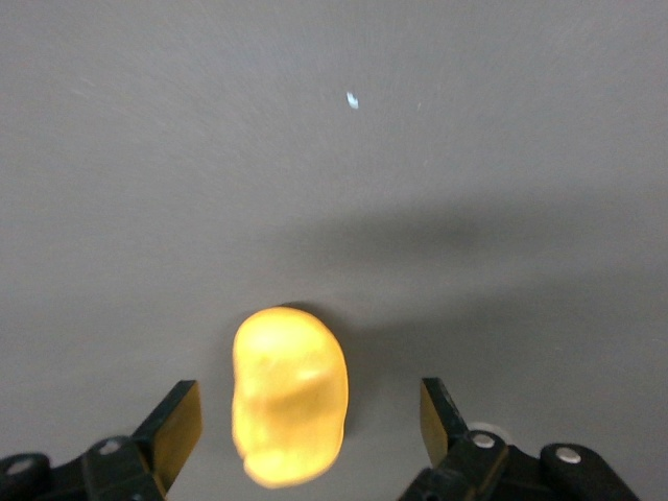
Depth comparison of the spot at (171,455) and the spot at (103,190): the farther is the spot at (103,190).
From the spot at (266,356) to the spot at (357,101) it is 0.133 m.
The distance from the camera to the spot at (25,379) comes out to 0.237 m.
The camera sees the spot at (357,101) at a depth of 0.203 m.
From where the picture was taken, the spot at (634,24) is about 0.195 m away.
